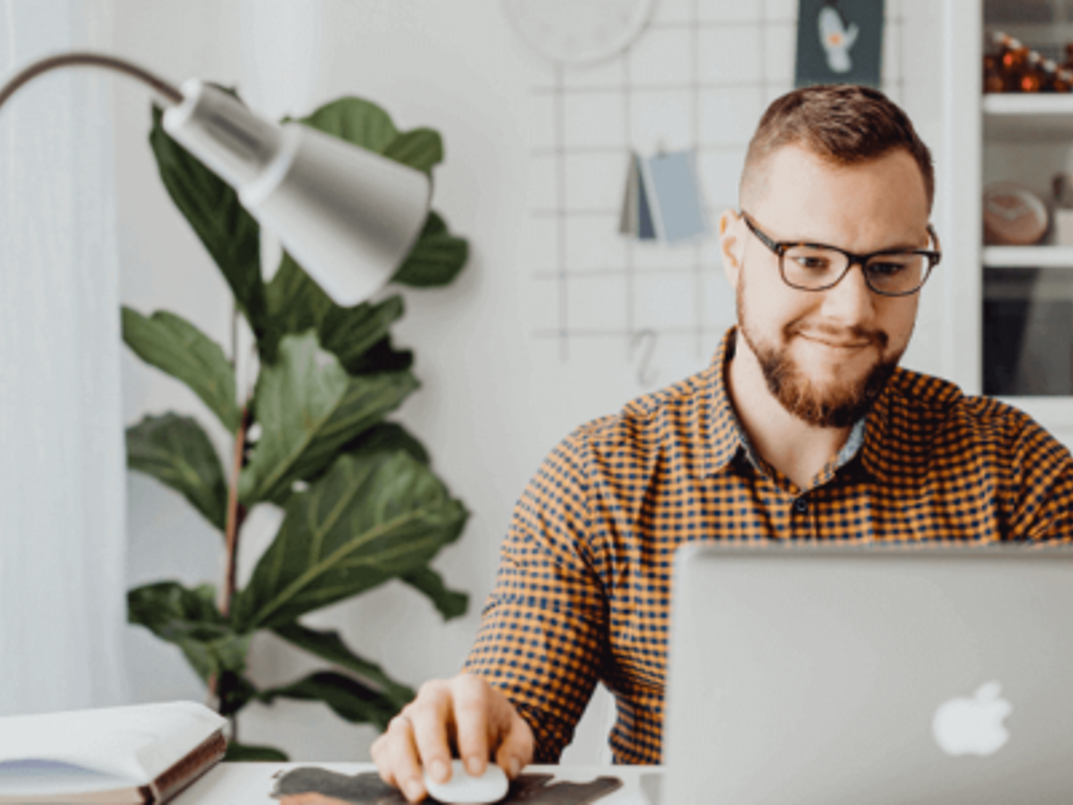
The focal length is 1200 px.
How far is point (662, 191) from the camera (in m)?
2.471
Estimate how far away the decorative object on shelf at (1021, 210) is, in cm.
234.4
